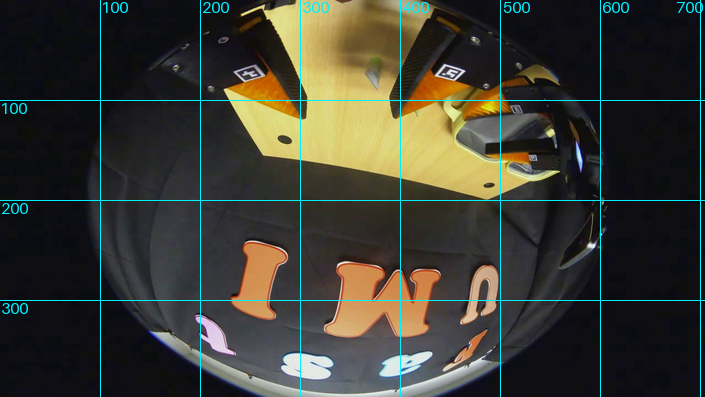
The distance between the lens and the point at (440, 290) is 51.3 centimetres.
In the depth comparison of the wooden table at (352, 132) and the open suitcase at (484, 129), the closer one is the open suitcase.
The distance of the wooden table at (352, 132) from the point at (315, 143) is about 15.1 centimetres.
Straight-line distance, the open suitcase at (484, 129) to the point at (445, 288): 63.4 centimetres.
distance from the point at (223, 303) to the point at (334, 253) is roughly 49.0 centimetres
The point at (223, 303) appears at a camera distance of 39.6 centimetres.
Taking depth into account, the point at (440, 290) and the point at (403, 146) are 60.7 centimetres apart.
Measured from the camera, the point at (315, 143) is 58.3 centimetres away.
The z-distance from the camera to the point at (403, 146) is 52.8 centimetres.
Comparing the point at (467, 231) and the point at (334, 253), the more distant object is the point at (467, 231).
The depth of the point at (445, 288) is 51.8 centimetres.
